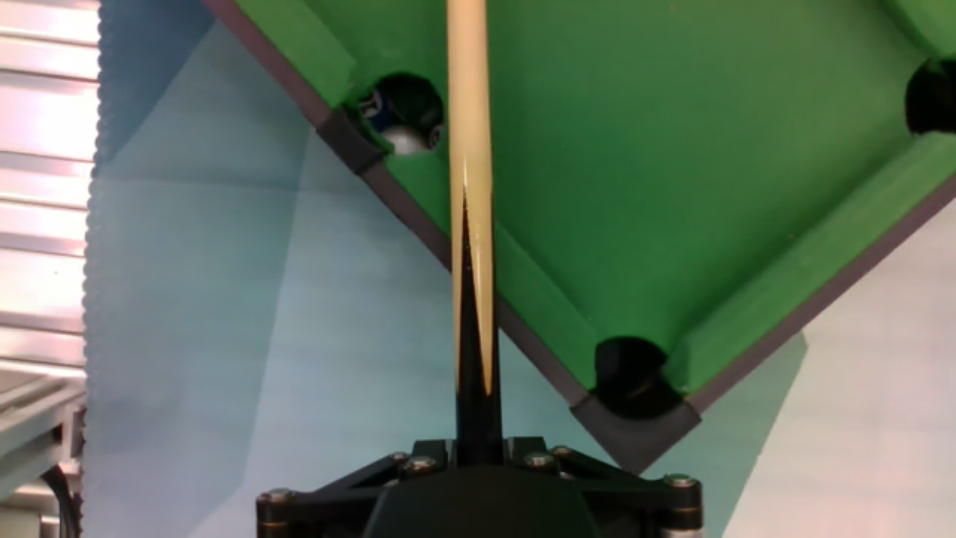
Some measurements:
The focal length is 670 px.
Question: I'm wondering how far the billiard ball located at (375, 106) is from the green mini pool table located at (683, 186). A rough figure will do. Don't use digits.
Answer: Five inches

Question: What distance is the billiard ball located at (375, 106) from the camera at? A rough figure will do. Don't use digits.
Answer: Twelve inches

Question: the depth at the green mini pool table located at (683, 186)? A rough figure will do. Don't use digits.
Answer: Eleven inches

